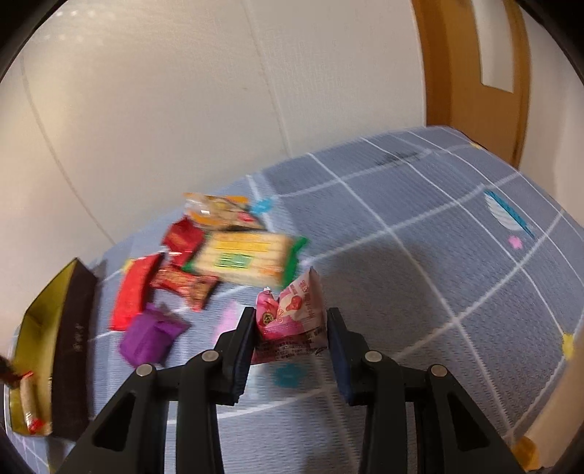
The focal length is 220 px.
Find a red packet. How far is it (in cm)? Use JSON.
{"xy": [130, 302], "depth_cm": 19.3}
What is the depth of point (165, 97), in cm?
23.8
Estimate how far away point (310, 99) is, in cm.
31.7
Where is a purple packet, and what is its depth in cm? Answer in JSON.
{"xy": [153, 331], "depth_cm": 15.1}
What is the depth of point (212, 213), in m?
0.208
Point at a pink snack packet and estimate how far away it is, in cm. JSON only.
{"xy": [291, 323], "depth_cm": 10.4}
